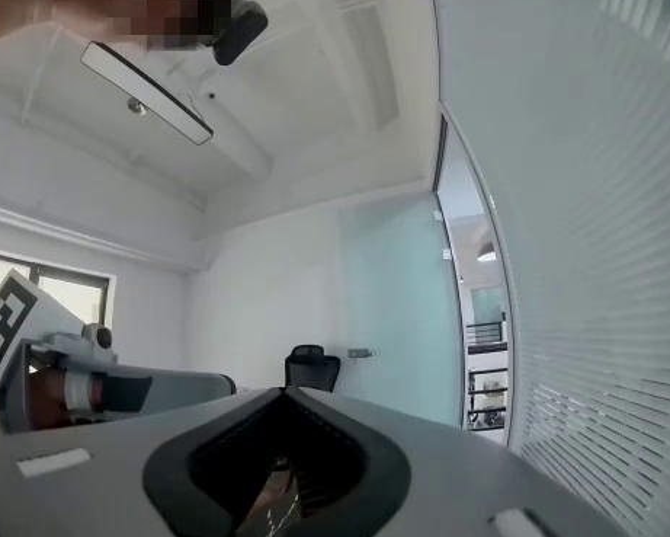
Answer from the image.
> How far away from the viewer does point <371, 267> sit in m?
1.93 metres.
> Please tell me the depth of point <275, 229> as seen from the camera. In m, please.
2.35 metres.
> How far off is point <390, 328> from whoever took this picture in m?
1.77 metres.
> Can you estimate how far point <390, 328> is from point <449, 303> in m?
0.51 metres.
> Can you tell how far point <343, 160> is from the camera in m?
2.41 metres.
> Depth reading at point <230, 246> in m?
2.51 metres.
